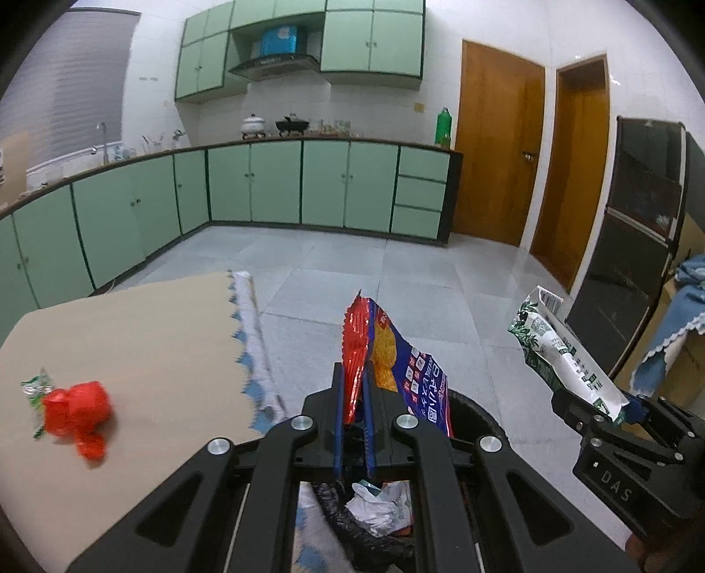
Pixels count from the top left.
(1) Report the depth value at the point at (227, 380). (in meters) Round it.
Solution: about 0.22 m
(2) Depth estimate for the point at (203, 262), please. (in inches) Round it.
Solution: about 62 in
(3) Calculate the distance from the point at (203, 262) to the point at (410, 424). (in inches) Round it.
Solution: about 72 in
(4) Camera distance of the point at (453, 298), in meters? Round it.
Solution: about 1.38 m
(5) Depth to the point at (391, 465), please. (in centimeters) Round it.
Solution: about 6 cm
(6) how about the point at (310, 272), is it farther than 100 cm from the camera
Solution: yep
